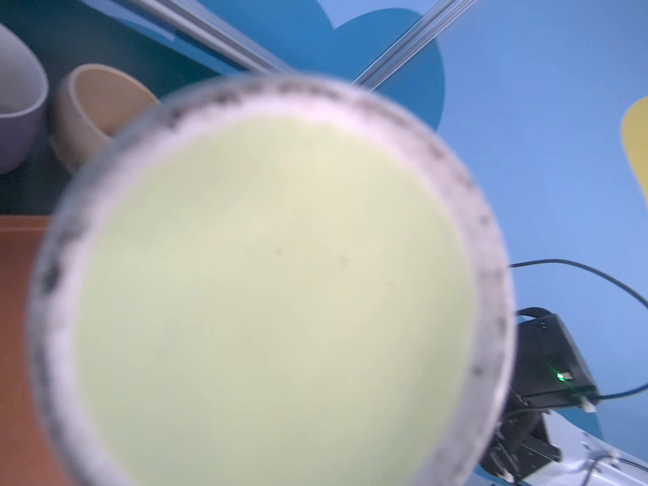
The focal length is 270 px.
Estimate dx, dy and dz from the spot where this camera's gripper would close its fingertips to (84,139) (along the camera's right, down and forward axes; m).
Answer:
(-0.195, -0.137, 0.132)

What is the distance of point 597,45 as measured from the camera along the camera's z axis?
500mm

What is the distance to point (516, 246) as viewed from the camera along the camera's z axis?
1.863ft

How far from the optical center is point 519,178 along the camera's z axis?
1.837 ft

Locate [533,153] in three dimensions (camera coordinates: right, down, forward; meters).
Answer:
(0.395, -0.156, 0.547)

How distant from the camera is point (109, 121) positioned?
274 mm

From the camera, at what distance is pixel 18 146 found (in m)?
0.203

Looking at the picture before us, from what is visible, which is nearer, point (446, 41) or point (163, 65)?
point (163, 65)

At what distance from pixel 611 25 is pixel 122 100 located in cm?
72.9

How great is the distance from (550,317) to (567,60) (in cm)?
49.6

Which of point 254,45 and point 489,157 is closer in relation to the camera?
point 254,45

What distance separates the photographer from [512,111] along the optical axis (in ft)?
1.836

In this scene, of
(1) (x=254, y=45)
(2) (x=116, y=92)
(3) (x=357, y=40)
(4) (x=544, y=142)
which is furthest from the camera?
(3) (x=357, y=40)

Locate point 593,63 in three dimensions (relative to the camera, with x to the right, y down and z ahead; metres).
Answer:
(0.453, -0.281, 0.503)

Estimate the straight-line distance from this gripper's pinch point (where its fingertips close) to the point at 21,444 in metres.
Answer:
0.251

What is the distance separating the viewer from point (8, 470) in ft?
0.562

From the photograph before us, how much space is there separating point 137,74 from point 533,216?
2.294 ft

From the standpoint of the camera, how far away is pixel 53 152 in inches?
10.34

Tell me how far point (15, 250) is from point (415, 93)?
711mm

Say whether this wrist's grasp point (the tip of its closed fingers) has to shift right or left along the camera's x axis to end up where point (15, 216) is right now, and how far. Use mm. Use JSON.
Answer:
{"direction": "left", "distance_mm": 259}

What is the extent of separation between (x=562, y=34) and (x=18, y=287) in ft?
2.691

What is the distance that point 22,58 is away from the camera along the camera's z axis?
0.203 meters

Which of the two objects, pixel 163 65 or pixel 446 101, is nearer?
pixel 163 65

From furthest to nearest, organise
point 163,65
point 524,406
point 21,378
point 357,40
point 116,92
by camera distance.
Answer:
point 357,40, point 163,65, point 116,92, point 524,406, point 21,378

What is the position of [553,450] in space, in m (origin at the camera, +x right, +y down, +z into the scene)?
(0.220, 0.187, 0.256)

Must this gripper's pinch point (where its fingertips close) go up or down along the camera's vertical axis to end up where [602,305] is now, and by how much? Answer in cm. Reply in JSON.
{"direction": "down", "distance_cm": 5.0}

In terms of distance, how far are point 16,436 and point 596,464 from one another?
0.509 metres
